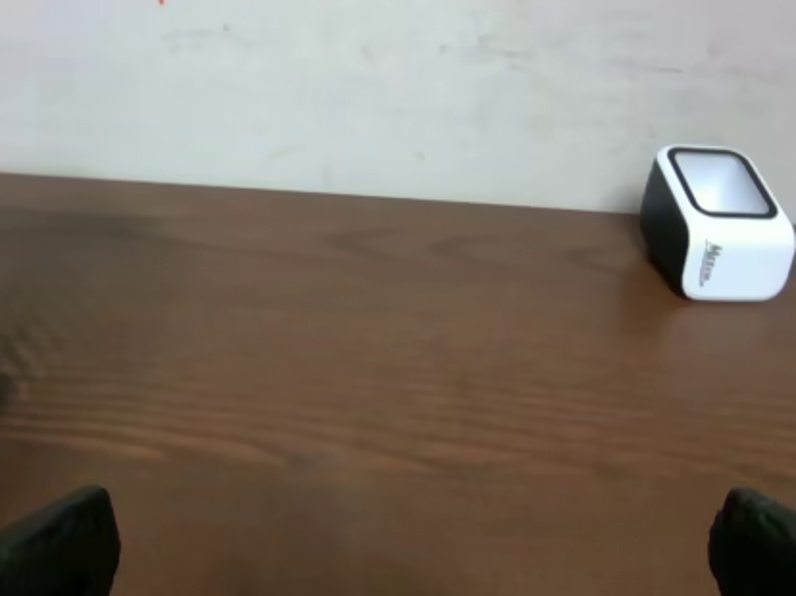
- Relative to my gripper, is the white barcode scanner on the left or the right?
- Right, judging by the image.
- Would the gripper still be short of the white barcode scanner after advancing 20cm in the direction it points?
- yes
